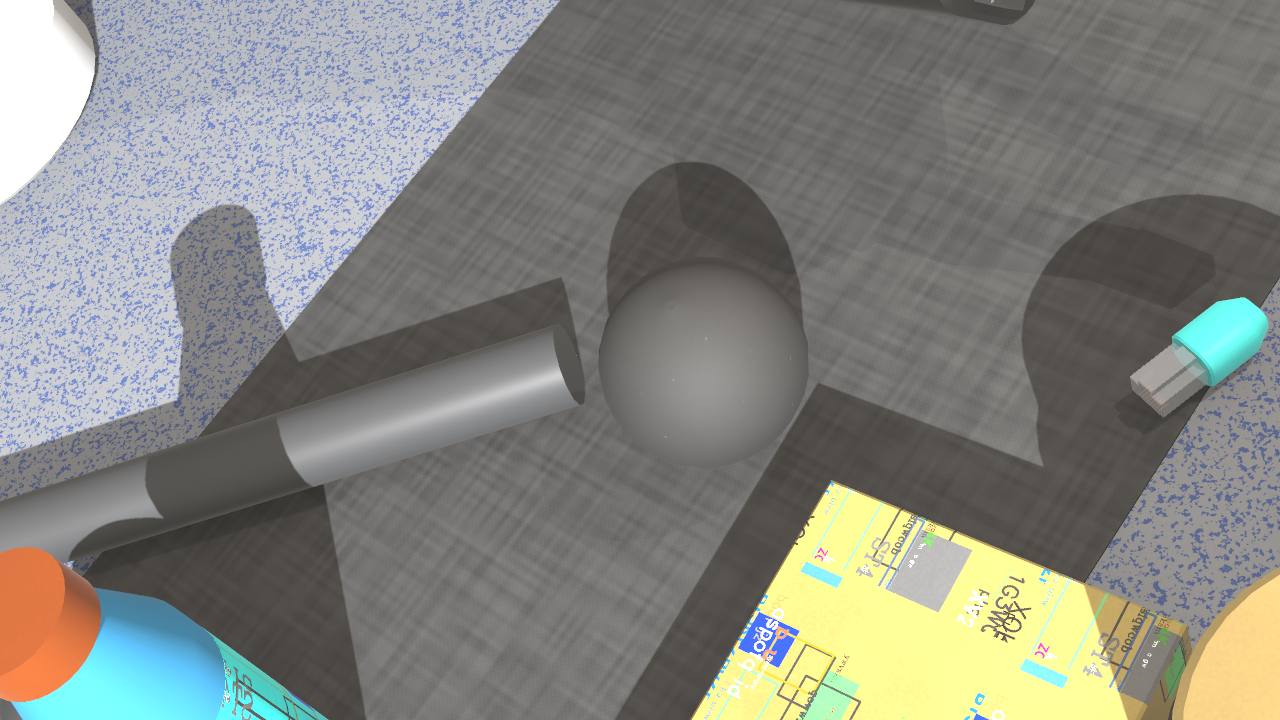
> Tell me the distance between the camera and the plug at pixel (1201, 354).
42.8 centimetres
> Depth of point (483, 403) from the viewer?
48.7 centimetres
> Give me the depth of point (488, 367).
48.7 centimetres
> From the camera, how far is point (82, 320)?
59.3 centimetres
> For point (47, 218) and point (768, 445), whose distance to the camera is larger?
point (47, 218)
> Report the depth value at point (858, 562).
40.4 centimetres
